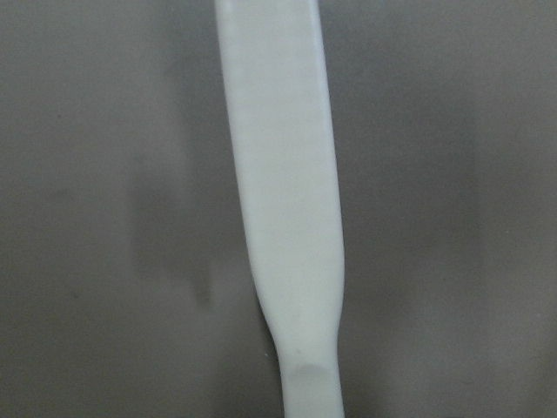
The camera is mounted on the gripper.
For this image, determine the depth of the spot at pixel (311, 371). Maybe 19.4 centimeters.
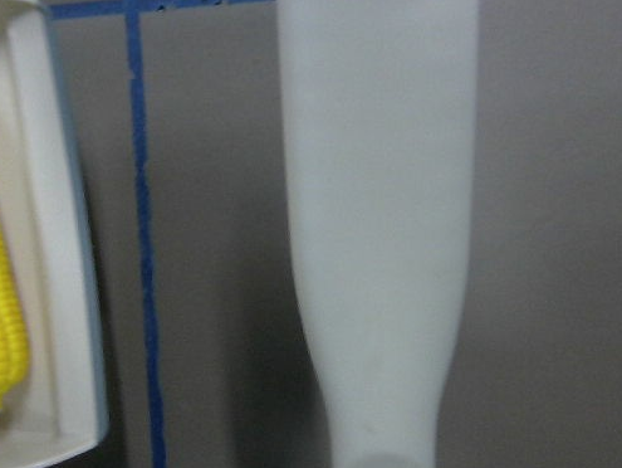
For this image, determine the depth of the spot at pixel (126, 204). Maybe 38.1 centimeters.
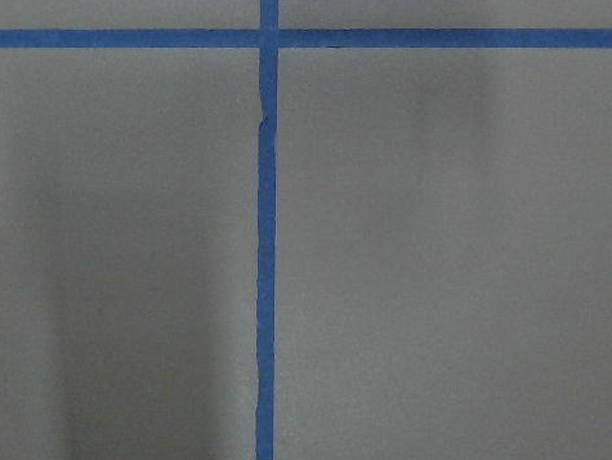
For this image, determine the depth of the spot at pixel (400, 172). Maybe 32.6 centimeters.
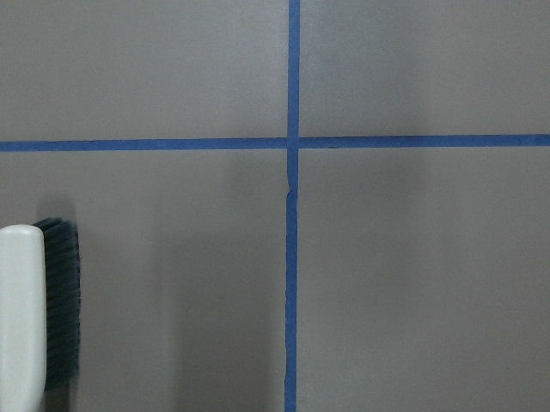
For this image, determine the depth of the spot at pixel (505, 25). Maybe 34.1 centimeters.
